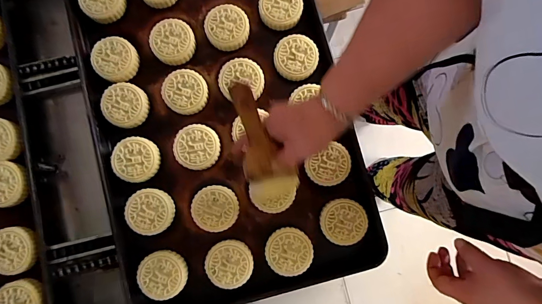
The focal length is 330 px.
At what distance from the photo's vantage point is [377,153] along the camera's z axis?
3.970 ft

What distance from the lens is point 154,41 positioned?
21.32 inches

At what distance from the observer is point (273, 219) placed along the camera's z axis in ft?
1.751

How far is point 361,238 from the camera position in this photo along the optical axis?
507mm

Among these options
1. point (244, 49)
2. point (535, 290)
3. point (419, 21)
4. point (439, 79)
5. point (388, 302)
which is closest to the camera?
point (419, 21)

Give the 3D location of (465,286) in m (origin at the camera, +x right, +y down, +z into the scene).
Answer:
(0.237, 0.164, 0.405)

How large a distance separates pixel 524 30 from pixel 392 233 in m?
1.115

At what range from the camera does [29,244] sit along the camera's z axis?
510 millimetres

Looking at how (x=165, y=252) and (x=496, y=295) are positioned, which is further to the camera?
(x=165, y=252)

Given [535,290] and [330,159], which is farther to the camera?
[330,159]

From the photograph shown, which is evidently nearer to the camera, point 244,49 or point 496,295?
point 496,295

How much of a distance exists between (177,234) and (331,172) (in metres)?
0.263

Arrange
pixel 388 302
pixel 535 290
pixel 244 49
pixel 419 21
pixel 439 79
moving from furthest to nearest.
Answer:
pixel 388 302, pixel 244 49, pixel 439 79, pixel 535 290, pixel 419 21

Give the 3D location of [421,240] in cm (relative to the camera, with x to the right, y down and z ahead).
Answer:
(54.2, 31.9, 119.8)

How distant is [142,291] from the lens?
495mm

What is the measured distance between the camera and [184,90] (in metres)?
0.531

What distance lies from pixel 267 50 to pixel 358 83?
0.825 ft

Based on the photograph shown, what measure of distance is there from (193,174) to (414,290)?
1035 mm

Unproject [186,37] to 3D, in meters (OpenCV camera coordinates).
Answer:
(-0.137, -0.186, 0.541)

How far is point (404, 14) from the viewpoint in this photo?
0.301m

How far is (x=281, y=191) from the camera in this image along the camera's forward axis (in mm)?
508

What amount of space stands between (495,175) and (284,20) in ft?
1.239

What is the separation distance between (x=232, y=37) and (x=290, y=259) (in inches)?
14.24
